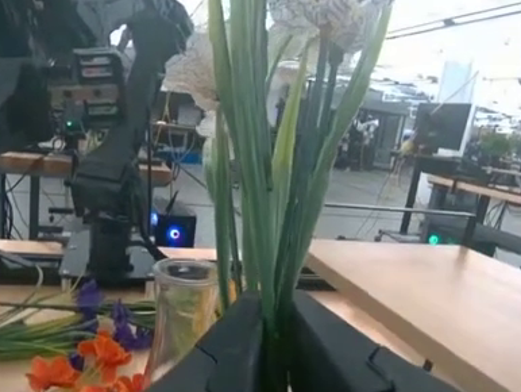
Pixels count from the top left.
<question>how far ahead of the gripper tips is the vase along its axis
Roughly is fine.</question>
<answer>18 centimetres</answer>
<question>left or right for the vase</question>
<answer>left</answer>
